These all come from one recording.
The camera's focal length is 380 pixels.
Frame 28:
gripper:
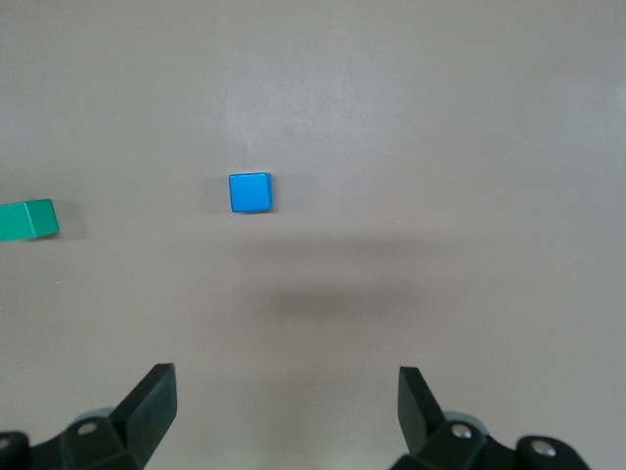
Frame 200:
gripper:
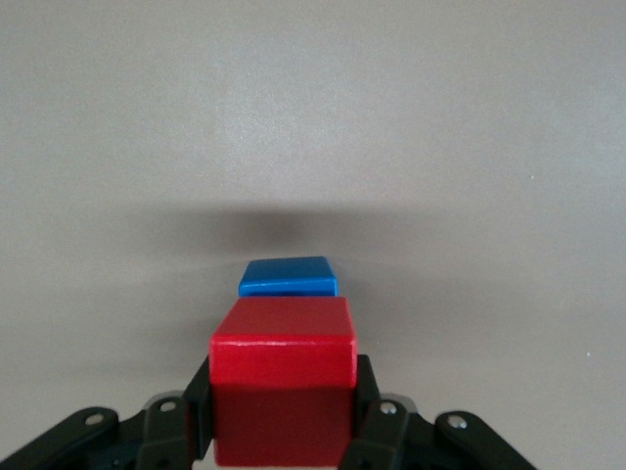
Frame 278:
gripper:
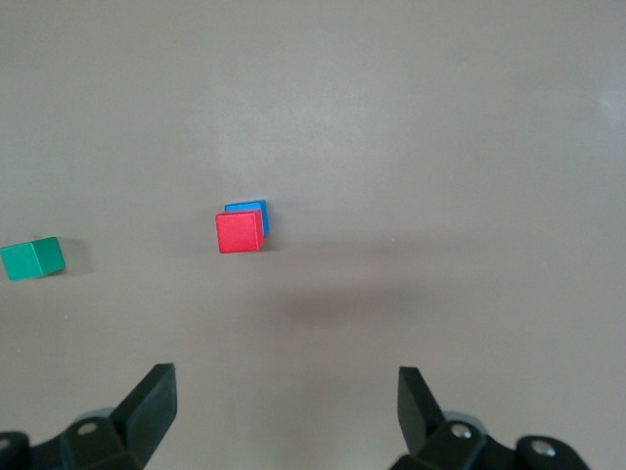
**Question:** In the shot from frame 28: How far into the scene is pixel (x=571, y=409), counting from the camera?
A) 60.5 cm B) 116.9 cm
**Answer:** A

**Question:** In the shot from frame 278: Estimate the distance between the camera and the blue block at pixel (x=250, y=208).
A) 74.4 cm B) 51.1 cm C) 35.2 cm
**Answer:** B

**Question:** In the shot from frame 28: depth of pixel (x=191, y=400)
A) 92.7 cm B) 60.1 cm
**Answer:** B

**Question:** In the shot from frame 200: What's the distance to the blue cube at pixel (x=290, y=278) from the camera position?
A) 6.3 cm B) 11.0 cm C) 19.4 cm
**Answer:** C

